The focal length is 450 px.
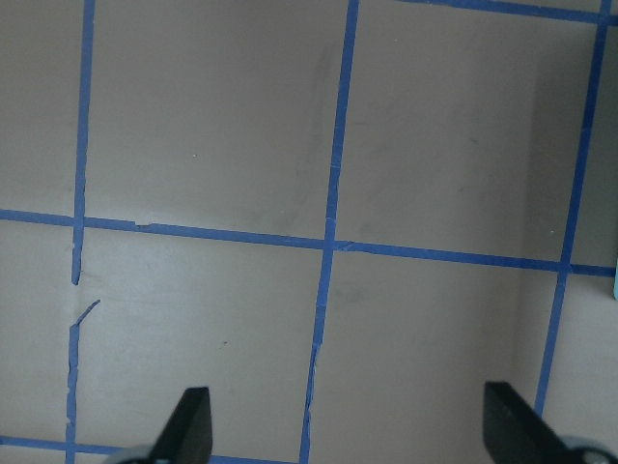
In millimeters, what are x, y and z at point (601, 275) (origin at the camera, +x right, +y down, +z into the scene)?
(295, 44, 456)

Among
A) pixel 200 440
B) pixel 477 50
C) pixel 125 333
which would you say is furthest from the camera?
pixel 125 333

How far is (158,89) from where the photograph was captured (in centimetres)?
42.7

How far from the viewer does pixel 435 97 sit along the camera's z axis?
0.431m

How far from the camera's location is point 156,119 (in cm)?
43.1

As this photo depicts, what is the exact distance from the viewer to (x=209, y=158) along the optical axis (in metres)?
0.436

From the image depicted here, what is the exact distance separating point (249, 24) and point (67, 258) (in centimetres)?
29.0

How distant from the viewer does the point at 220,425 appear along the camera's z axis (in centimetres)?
47.2

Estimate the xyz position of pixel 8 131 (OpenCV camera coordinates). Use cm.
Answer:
(-29.2, -9.7, 43.1)

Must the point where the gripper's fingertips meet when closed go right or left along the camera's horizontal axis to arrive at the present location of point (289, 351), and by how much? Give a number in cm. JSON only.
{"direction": "left", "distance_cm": 3.4}

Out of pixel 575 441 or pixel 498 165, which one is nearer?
pixel 498 165

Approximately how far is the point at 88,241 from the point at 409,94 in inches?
13.62

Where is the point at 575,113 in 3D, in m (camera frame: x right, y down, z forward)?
(0.256, -0.115, 0.435)

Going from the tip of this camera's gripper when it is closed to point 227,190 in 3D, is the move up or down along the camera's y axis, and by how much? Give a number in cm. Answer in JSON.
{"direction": "up", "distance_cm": 9.8}

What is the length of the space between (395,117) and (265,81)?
12.9cm

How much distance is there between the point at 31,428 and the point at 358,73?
49.6cm

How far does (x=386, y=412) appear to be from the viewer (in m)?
0.472

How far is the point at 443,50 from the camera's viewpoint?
426 mm

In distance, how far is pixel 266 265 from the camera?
0.450m

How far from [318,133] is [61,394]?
37.7 centimetres

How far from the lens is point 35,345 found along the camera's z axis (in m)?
0.459

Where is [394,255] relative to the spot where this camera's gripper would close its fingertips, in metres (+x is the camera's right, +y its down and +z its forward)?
(0.072, -0.034, 0.291)

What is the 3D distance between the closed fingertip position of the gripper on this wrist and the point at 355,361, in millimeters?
315

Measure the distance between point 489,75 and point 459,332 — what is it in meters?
0.255

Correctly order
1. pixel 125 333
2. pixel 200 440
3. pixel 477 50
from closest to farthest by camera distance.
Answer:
pixel 200 440 < pixel 477 50 < pixel 125 333

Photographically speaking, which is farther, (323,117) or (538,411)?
(538,411)

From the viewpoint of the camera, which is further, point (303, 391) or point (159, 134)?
point (303, 391)
